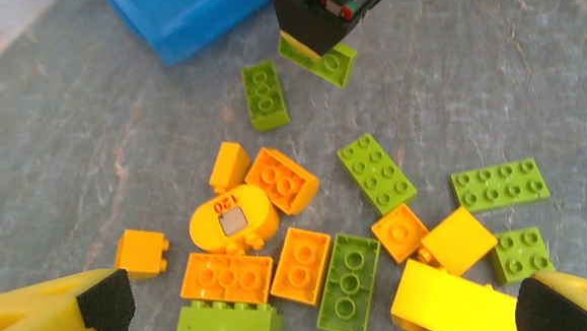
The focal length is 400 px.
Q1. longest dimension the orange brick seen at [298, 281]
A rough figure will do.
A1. about 47 mm

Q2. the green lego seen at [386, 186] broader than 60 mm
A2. no

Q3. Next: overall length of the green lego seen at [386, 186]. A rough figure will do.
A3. about 62 mm

